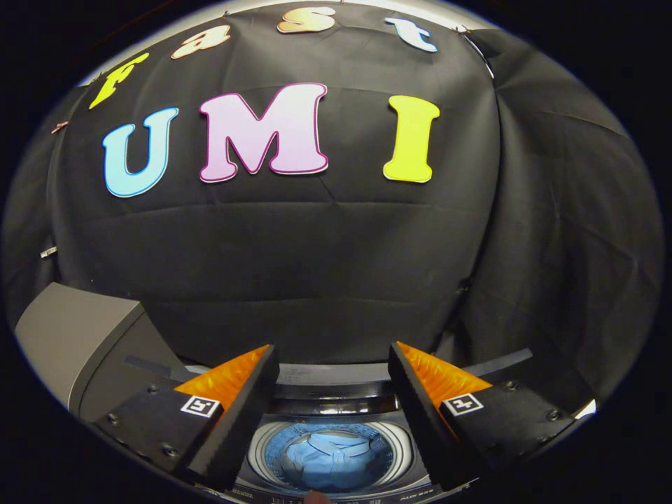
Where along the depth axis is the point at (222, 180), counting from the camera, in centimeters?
Around 54.1 centimeters.

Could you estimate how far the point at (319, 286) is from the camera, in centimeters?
I'd estimate 68.2 centimeters.

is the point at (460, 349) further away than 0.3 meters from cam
Yes.

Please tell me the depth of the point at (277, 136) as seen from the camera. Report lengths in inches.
20.3 inches.

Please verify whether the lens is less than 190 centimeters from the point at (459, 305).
Yes.

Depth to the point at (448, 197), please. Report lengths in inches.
Approximately 24.5 inches.

